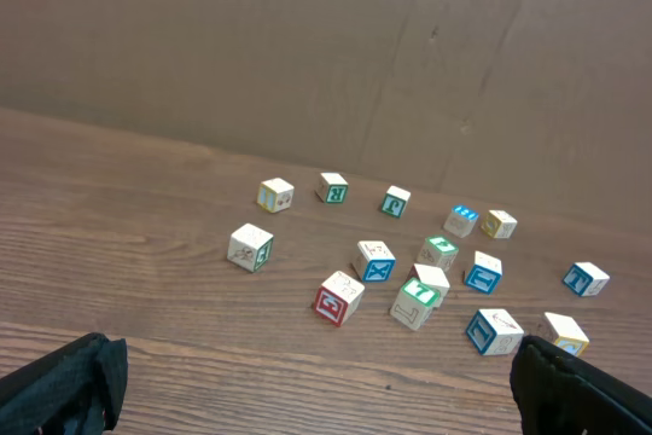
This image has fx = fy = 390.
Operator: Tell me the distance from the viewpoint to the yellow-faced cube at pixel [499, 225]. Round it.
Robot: Depth: 54 centimetres.
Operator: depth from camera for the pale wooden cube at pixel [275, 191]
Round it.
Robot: It's about 46 centimetres away.
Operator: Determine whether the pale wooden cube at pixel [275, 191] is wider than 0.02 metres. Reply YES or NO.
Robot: YES
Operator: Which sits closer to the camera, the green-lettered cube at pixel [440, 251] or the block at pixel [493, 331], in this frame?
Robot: Pretty sure it's the block.
